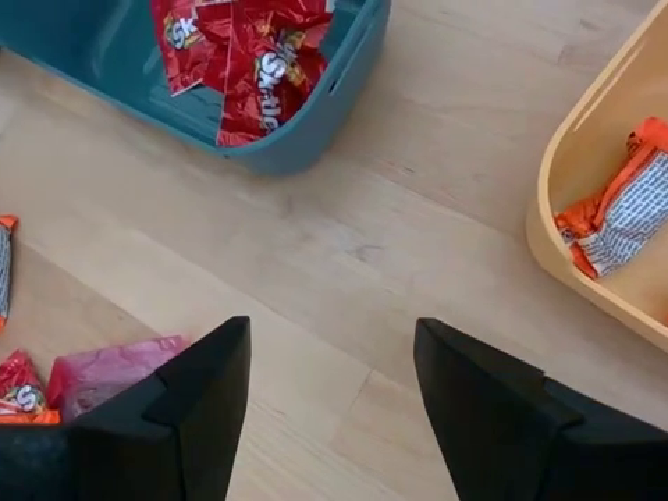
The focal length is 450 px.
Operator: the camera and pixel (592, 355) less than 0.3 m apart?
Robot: yes
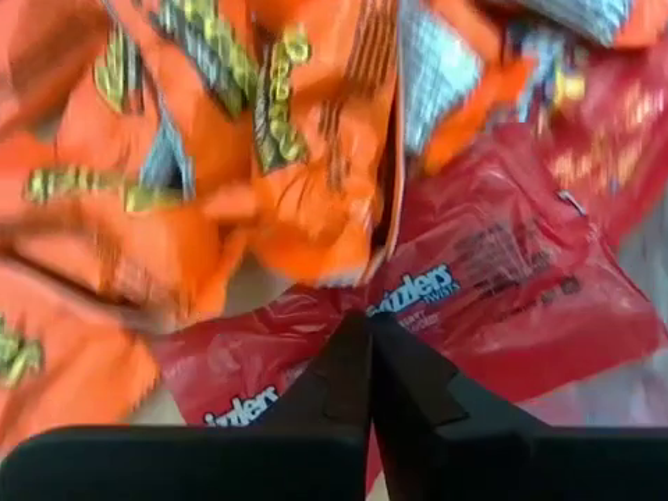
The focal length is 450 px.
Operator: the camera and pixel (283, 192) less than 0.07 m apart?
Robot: no
